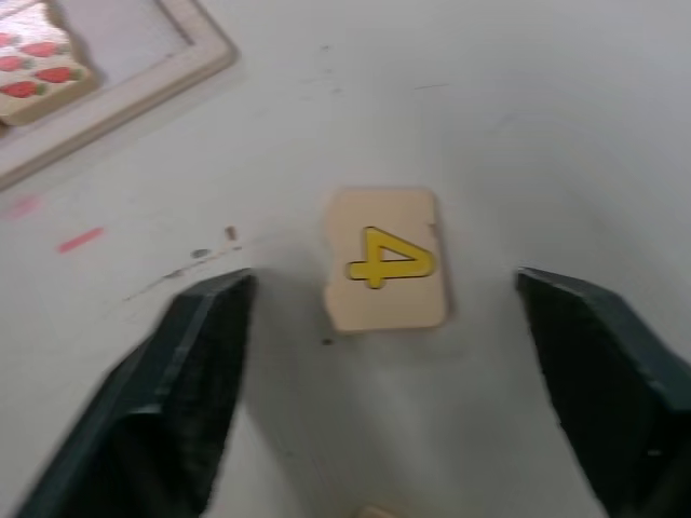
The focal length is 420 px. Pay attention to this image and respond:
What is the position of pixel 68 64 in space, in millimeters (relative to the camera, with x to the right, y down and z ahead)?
(-80, -56, 121)

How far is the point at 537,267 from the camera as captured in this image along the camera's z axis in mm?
105

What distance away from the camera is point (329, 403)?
0.095 meters

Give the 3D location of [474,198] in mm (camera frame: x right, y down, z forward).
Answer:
(34, -15, 111)

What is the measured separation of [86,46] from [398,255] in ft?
0.371

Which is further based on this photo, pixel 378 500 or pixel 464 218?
pixel 464 218

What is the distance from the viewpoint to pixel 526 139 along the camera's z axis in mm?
117

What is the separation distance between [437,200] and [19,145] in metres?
0.116

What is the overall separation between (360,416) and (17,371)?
3.16 inches

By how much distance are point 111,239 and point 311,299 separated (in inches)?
2.16

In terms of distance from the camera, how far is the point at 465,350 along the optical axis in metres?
0.099

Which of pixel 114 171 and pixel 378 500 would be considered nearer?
pixel 378 500

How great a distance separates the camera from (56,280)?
0.345 ft

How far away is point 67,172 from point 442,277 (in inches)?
4.12

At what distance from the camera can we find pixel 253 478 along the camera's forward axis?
0.090m

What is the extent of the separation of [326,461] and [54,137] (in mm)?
113

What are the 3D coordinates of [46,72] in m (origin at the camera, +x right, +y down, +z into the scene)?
(-0.085, -0.053, 0.120)

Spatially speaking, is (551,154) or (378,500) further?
(551,154)

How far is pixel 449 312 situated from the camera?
0.101 meters

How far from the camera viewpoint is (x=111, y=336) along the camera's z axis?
0.100 meters

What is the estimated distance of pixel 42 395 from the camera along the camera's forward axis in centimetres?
9.5
